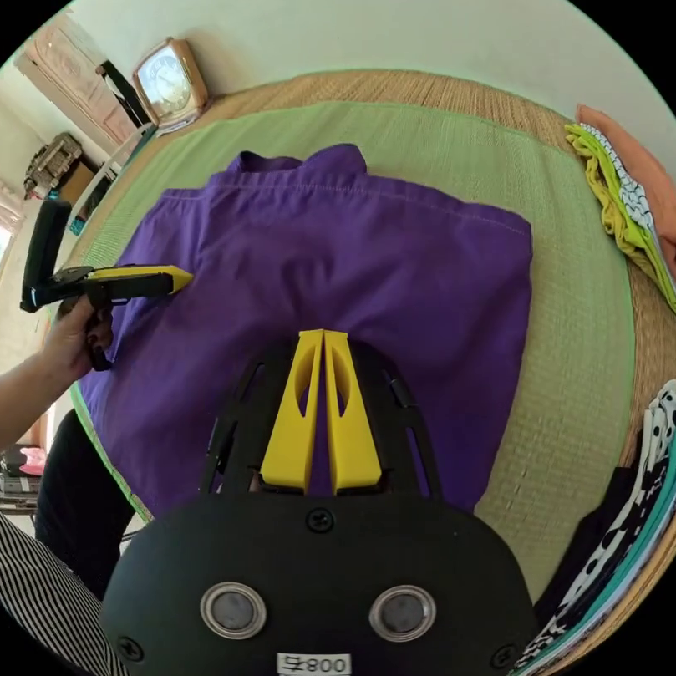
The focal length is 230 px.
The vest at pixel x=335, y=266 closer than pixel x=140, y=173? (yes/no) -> Yes.
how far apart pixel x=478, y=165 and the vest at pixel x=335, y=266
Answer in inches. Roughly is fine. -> Roughly 11 in in a straight line.
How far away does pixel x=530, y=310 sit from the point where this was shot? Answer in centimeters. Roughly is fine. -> Somewhere near 18 cm.
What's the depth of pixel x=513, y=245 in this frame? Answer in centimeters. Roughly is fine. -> It's roughly 17 cm from the lens.
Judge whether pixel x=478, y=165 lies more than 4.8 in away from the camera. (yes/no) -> Yes.
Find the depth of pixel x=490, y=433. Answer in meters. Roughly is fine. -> Looks like 0.15 m.
